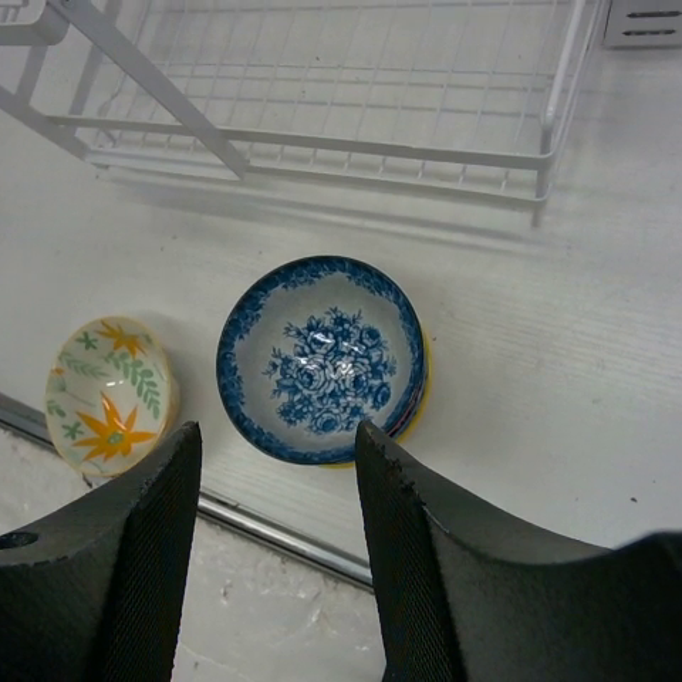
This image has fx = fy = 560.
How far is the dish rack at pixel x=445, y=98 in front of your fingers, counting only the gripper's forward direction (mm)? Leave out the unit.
320
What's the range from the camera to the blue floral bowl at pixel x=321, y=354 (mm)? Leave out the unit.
342
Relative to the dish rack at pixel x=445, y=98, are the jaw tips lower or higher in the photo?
lower
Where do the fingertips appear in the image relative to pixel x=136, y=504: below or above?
above
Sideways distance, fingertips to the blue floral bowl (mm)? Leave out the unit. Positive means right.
+24
